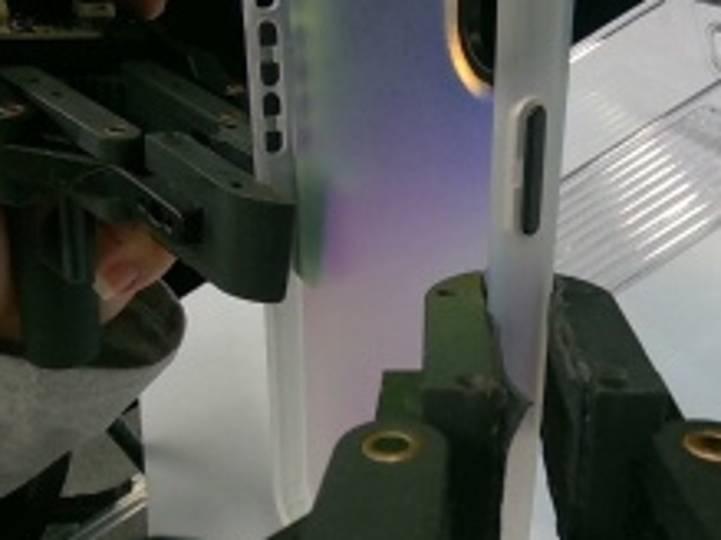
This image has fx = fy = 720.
Looking through the camera, the surface at [291, 74] is about 0.18 m away.
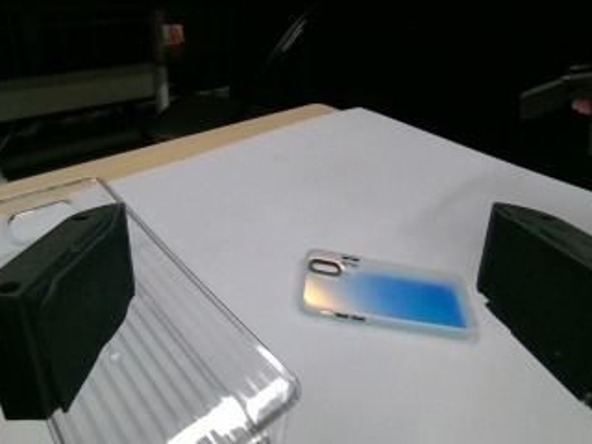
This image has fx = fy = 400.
Looking through the camera, the surface at [563, 206] is about 0.53 m away.
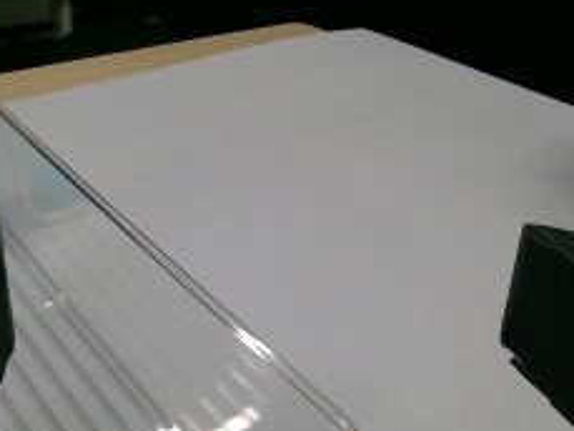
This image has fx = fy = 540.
Looking through the camera, the surface at [314, 304] is about 0.28 m away.
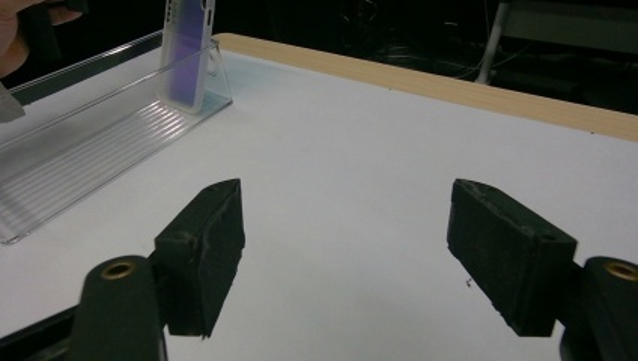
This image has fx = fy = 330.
Looking through the camera, the surface at [589, 298] is about 0.06 m away.
